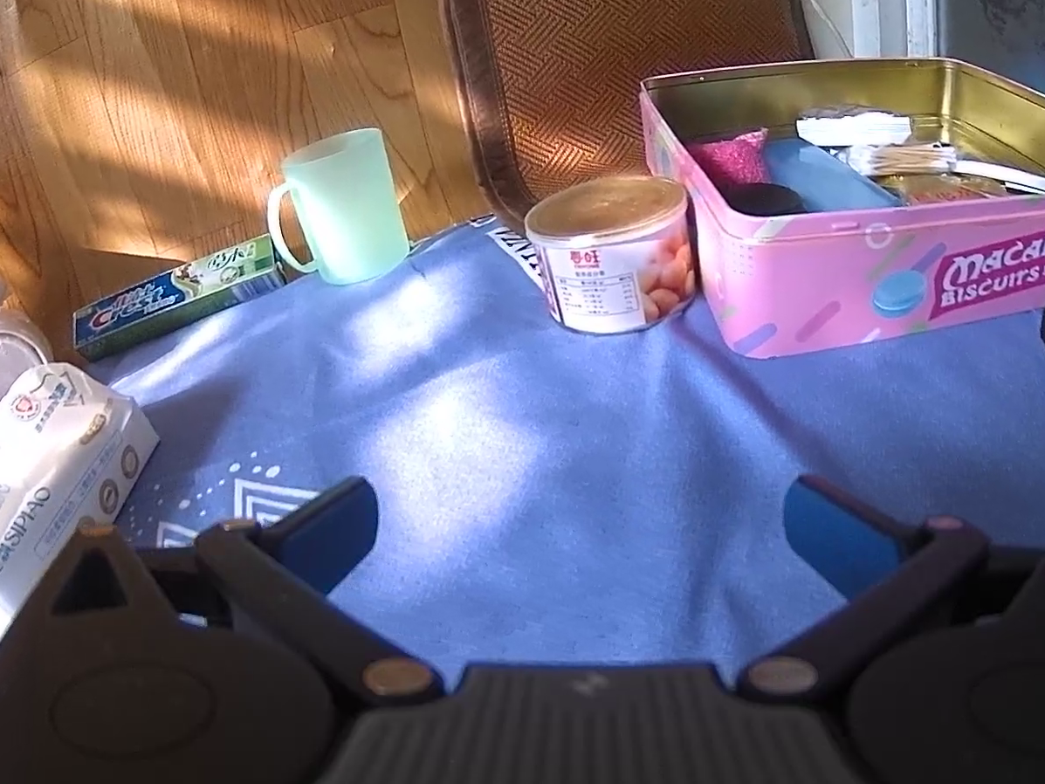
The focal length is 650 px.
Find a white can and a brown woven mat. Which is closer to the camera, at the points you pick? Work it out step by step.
White can: at (616, 264), depth: about 31.1 cm
Brown woven mat: at (619, 46), depth: about 53.7 cm
Depths: 31.1 < 53.7
Answer: white can
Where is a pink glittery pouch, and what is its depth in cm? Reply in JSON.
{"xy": [730, 155], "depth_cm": 37.9}
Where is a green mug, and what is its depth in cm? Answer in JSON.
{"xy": [338, 207], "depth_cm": 43.0}
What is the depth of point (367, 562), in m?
0.226
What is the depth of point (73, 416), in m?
0.251
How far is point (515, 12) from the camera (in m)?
0.494
